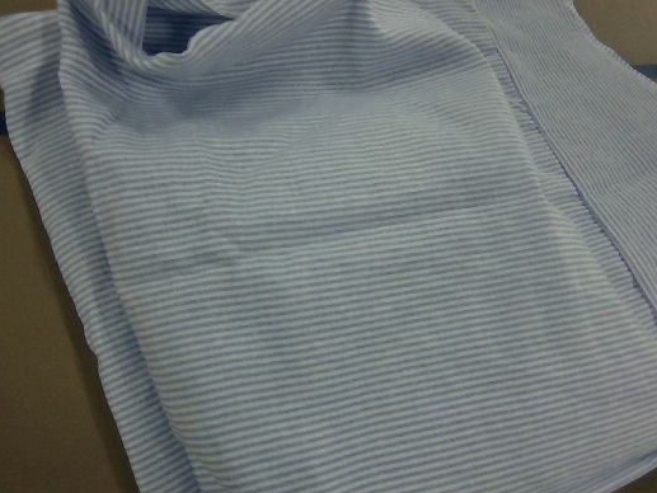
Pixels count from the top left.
Q: What's the camera's distance to the surface at [223, 202], in inches?
A: Along the camera's viewing axis, the surface at [223, 202] is 8.2 in out.
Q: What's the camera's distance to the surface at [318, 339], in inches?
A: Along the camera's viewing axis, the surface at [318, 339] is 8.2 in out.
Q: What's the camera's distance to the surface at [231, 329], in inches?
A: Along the camera's viewing axis, the surface at [231, 329] is 7.8 in out.
Q: What's the camera's distance to the surface at [242, 15], in inches?
A: Along the camera's viewing axis, the surface at [242, 15] is 8.6 in out.
Q: What's the camera's distance to the surface at [491, 393], in inches?
A: Along the camera's viewing axis, the surface at [491, 393] is 8.9 in out.
Q: What's the camera's distance to the surface at [34, 423], in inches?
A: Along the camera's viewing axis, the surface at [34, 423] is 7.9 in out.
Q: Tell me the distance from the viewpoint to the surface at [123, 93]. Measure in inches.
A: The distance from the camera to the surface at [123, 93] is 8.5 in.
